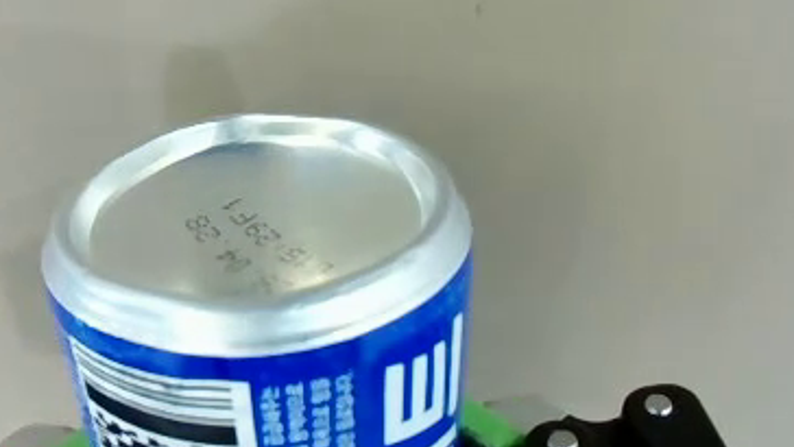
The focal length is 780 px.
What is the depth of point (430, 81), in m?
0.140
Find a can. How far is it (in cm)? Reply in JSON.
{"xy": [258, 273], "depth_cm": 8.5}
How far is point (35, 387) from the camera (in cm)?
18.4
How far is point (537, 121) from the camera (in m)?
0.141
